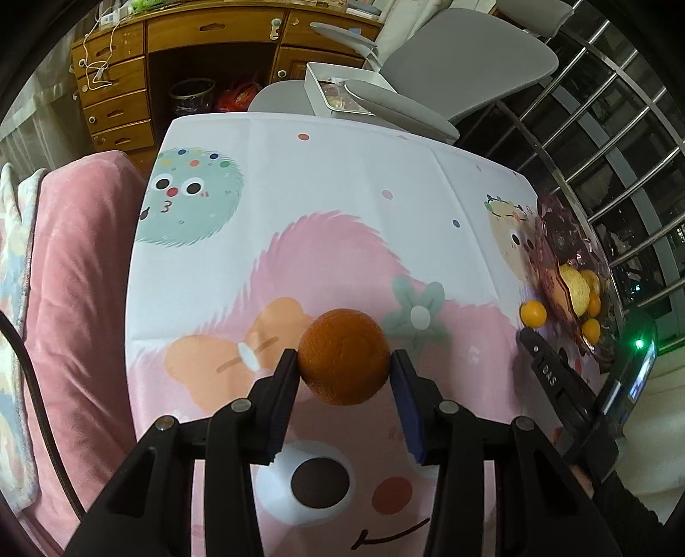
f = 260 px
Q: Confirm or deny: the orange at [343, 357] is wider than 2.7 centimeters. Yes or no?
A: yes
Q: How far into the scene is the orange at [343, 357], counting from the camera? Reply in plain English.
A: The orange at [343, 357] is at a depth of 100 millimeters.
